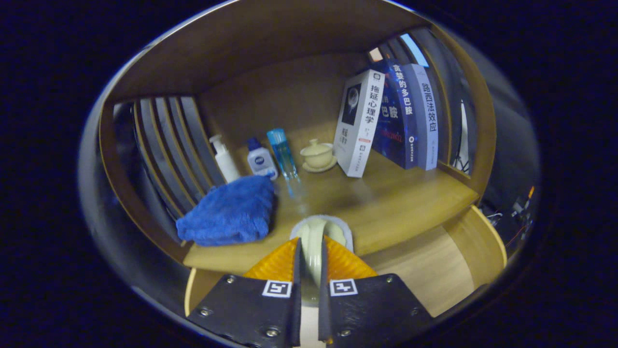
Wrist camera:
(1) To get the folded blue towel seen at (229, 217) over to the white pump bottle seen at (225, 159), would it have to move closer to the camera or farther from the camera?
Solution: farther
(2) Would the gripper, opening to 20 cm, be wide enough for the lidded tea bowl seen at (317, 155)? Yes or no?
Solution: yes
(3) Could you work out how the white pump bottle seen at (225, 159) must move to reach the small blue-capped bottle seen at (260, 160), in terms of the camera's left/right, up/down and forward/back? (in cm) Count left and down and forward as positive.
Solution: -9.7, 0.5, 1.4
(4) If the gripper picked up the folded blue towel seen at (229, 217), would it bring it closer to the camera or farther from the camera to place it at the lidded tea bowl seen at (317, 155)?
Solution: farther
